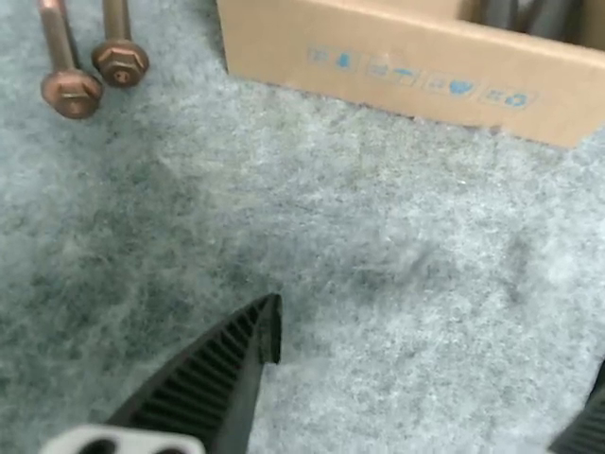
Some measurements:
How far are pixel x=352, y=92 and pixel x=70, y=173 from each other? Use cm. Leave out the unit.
11.4
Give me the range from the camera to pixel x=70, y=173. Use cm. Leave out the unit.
16.2
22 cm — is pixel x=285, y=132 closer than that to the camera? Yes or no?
yes
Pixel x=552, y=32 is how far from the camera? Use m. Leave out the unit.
0.186
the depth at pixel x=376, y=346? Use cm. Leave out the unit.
15.7
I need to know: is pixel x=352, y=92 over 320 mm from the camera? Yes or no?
no
